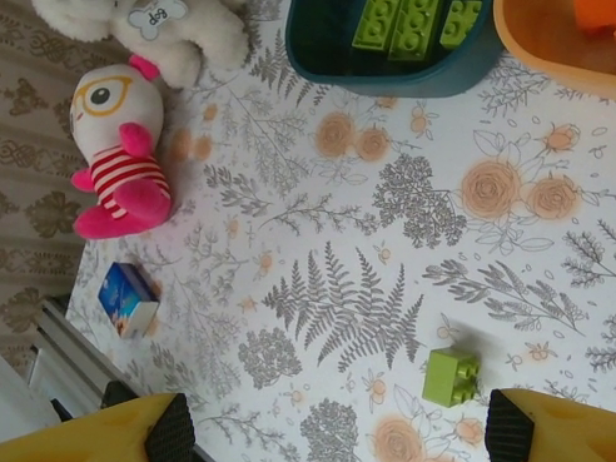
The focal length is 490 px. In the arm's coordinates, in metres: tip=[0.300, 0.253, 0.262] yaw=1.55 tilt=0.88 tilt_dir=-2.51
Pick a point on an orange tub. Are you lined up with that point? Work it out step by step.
Orange tub: at (535, 15)
Going straight down, the gripper lands at: (583, 355)
Offset right in the image ~ 0.005 m (measured in the arm's xy plane; from this camera angle, the point appears left of the landing spot)
Offset up in the image ~ 0.203 m
Image right, in the arm's axes = (cos(yaw), sin(yaw)) = (cos(1.55), sin(1.55)) = (0.021, 1.000)
Image up, in the arm's axes = (-sin(yaw), cos(yaw)) = (-1.000, 0.021)
Move = offset right * image right + offset up * image up = 0.005 * (0.021, 1.000) + 0.203 * (-1.000, 0.021) = (-0.203, 0.009) m
Goal = tip + move = (0.300, 0.253) + (-0.203, 0.009) = (0.097, 0.262) m
Distance to move = sqrt((-0.203)**2 + 0.009**2) = 0.203 m
Lined up (within 0.02 m)? 0.203 >= 0.02, so no
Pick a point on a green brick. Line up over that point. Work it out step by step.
Green brick: at (376, 24)
Going straight down, the gripper lands at: (583, 355)
Offset right in the image ~ -0.117 m
Offset up in the image ~ 0.258 m
Image right, in the arm's axes = (cos(yaw), sin(yaw)) = (cos(1.55), sin(1.55)) = (0.021, 1.000)
Image up, in the arm's axes = (-sin(yaw), cos(yaw)) = (-1.000, 0.021)
Move = offset right * image right + offset up * image up = -0.117 * (0.021, 1.000) + 0.258 * (-1.000, 0.021) = (-0.260, -0.112) m
Goal = tip + move = (0.300, 0.253) + (-0.260, -0.112) = (0.040, 0.141) m
Distance to move = sqrt((-0.260)**2 + (-0.112)**2) = 0.283 m
Already lined up (within 0.02 m)? 0.283 >= 0.02, so no
